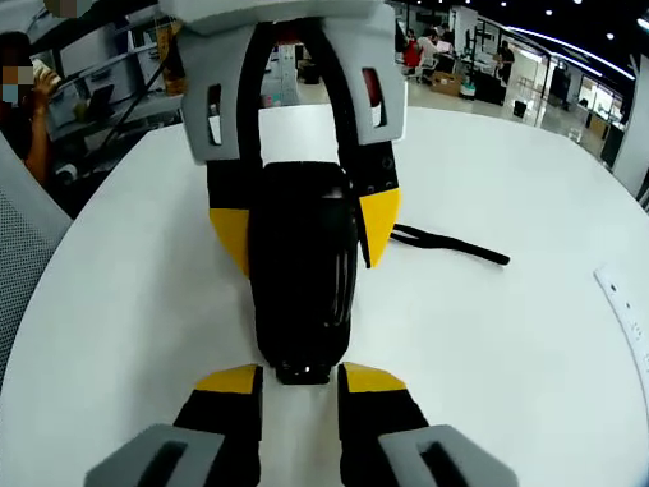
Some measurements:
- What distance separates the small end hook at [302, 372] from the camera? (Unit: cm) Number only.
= 11.8
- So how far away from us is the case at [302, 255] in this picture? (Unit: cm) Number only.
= 10.0
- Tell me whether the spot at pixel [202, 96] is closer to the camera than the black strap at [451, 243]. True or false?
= true
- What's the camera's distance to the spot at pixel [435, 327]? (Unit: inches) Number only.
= 5.9
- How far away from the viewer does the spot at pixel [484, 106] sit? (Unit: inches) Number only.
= 133.5
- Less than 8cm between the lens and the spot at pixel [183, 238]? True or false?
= false
